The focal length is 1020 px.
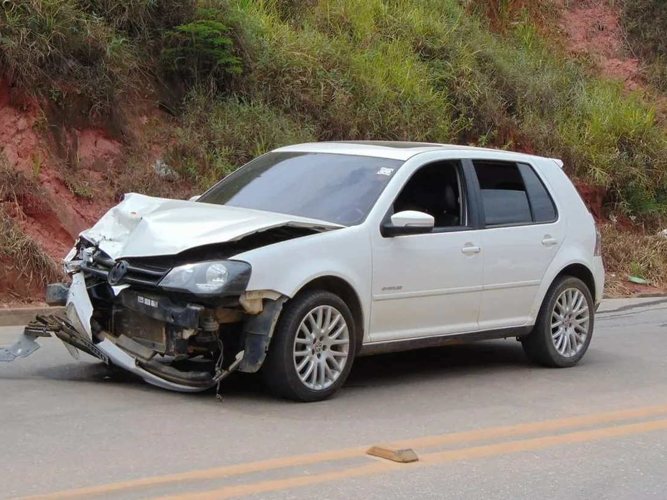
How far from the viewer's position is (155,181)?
1334 centimetres

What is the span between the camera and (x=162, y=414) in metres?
6.23

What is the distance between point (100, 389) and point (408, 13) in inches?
539

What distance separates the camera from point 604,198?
1845 cm

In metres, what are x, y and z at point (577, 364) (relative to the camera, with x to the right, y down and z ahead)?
(2.15, 1.01, 8.94)

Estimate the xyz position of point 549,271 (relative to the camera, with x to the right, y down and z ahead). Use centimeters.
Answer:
(178, 17, 836)

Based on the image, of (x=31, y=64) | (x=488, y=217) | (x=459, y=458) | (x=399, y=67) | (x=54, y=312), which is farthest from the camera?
(x=399, y=67)

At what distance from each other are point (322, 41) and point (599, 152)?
5637 millimetres

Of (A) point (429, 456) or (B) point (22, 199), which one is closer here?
(A) point (429, 456)

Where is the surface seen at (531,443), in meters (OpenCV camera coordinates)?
(1.19, 1.16, 6.08)

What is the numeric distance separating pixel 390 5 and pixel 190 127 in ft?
21.7

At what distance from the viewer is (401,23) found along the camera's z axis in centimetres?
1860

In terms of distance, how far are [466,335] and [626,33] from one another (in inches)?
705

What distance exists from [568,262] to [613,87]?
44.5 ft

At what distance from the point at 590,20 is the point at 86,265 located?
62.8 feet

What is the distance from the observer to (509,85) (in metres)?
18.7

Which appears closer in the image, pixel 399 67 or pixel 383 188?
pixel 383 188

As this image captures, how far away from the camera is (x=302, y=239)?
6675mm

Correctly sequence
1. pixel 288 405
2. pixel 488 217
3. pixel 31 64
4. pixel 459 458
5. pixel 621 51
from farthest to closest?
1. pixel 621 51
2. pixel 31 64
3. pixel 488 217
4. pixel 288 405
5. pixel 459 458

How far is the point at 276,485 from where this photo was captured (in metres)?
4.98

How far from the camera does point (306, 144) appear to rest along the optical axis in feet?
27.7

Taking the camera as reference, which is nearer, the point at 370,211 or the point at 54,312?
the point at 370,211

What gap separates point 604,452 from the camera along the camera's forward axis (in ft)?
19.5
